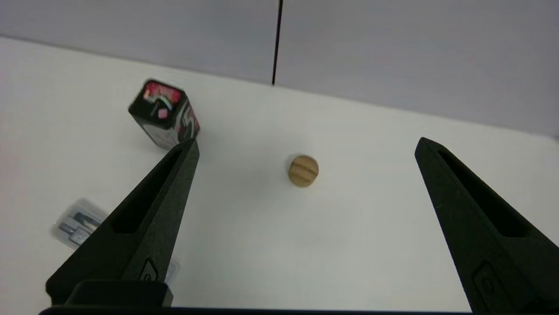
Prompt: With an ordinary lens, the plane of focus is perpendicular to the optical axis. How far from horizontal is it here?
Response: 22°

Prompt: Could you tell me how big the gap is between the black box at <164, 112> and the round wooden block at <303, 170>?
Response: 112 millimetres

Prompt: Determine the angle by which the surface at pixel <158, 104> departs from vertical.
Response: 88°

